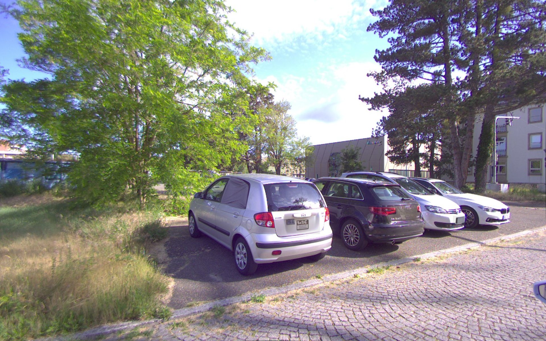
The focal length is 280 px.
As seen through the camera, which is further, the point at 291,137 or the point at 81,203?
the point at 291,137

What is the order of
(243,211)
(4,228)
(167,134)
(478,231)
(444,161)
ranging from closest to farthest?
1. (243,211)
2. (167,134)
3. (4,228)
4. (478,231)
5. (444,161)

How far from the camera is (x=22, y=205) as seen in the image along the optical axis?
8415 mm

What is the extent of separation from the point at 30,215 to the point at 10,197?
514cm

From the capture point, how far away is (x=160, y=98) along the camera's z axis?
5.77 meters

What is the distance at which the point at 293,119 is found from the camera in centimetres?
4802

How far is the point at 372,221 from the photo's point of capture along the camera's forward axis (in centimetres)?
547

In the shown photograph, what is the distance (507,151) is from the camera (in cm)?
4132

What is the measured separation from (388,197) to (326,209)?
5.68 feet

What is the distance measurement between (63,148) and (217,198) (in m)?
3.92

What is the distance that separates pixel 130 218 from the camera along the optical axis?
6.95m

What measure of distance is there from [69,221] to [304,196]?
5.79 meters

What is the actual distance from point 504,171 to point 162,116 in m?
50.8

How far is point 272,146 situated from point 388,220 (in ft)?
136

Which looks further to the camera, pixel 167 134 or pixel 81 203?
pixel 81 203

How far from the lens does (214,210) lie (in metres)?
5.12

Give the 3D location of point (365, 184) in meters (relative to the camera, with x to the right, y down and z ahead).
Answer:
(1.91, 0.24, 5.94)

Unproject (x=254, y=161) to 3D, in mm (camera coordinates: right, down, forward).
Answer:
(-3757, -1892, 51070)

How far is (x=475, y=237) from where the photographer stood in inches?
291

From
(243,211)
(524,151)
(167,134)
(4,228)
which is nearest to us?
(243,211)

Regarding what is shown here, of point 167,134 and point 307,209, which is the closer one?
point 307,209

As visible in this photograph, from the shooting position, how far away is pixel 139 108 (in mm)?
6063

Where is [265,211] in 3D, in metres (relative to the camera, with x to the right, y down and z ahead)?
(-0.14, 0.55, 4.13)
